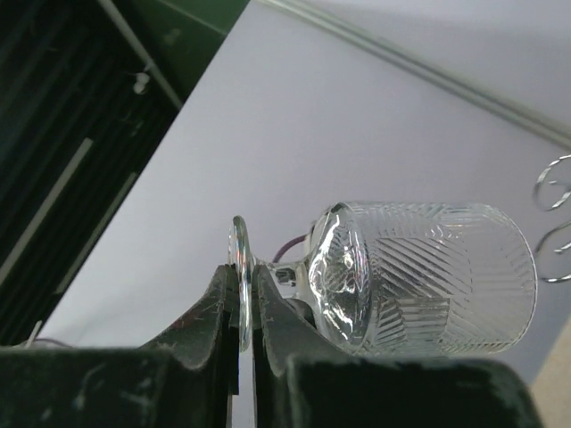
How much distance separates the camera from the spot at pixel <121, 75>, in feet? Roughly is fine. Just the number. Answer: 7
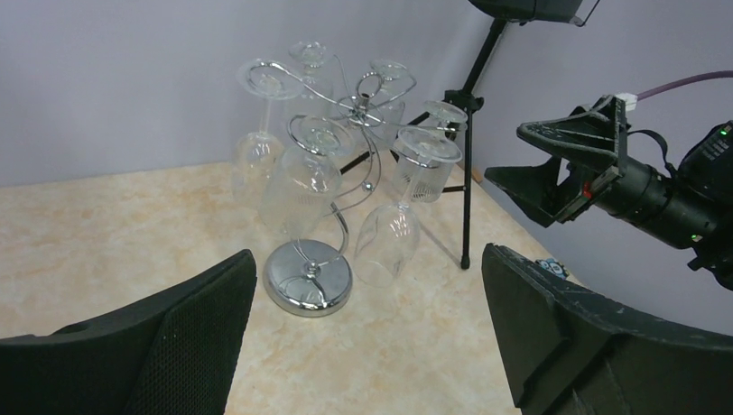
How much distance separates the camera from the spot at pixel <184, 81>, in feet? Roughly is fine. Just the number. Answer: 2
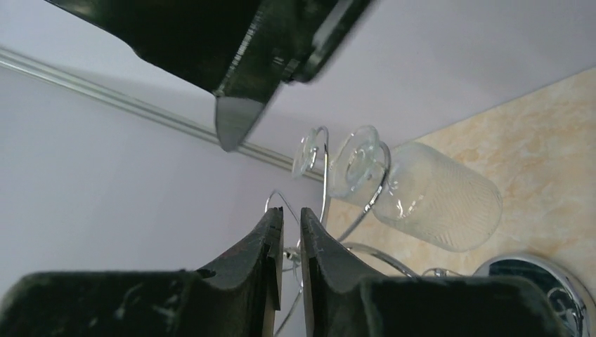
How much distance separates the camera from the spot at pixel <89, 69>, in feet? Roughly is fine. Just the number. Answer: 2
